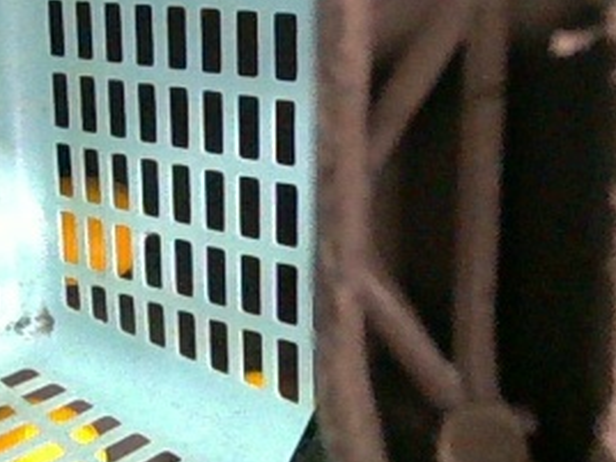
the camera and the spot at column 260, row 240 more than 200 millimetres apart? Yes
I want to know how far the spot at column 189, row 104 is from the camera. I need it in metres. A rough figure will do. 0.31 metres
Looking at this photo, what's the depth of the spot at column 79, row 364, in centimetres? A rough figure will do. 35 centimetres
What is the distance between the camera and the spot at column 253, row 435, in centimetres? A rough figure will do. 31 centimetres
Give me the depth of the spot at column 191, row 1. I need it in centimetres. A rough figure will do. 29 centimetres
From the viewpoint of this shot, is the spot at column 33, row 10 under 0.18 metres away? No
